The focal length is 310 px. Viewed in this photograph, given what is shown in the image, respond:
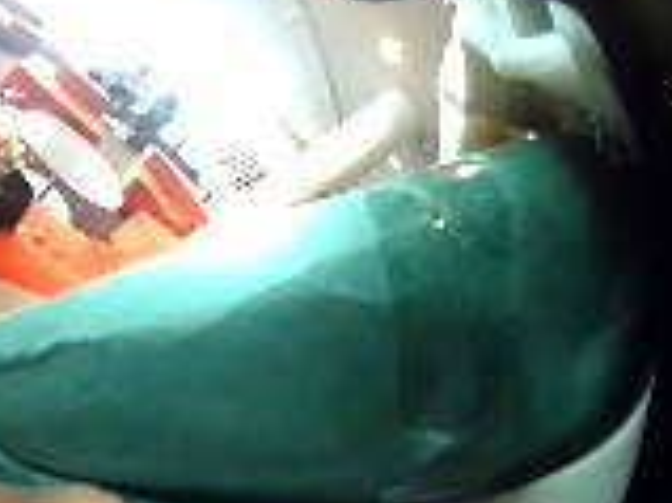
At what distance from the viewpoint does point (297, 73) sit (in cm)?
470.8

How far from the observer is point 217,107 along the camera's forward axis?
454.2cm

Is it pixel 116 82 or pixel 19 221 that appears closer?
pixel 19 221

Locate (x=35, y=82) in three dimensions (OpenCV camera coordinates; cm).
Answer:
(-227.6, -173.3, 182.4)

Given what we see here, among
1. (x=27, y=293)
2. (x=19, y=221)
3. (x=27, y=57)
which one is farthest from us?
(x=27, y=57)

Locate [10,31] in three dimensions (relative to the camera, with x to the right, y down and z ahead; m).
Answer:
(-3.440, -3.342, 2.292)

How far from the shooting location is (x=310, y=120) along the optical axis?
508.4 centimetres

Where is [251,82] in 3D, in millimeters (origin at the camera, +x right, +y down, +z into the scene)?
(-927, -2460, 4546)

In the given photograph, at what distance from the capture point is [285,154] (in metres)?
5.15

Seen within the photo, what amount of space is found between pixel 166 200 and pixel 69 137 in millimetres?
1439

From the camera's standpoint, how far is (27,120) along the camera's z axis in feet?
4.09

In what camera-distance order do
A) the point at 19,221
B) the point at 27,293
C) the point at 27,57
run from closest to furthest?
1. the point at 27,293
2. the point at 19,221
3. the point at 27,57

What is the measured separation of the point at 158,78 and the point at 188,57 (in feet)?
1.77

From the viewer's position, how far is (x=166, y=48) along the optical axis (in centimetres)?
384.9

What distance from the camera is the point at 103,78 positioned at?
11.875 ft

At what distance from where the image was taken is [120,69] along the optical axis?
369.1cm

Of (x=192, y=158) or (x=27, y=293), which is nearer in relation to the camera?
(x=27, y=293)

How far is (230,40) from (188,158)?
75.67 inches

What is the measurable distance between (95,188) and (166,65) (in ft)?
11.22

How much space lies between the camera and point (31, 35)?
2680mm

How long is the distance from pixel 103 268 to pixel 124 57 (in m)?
4.08

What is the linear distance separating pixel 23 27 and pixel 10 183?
183.81 inches
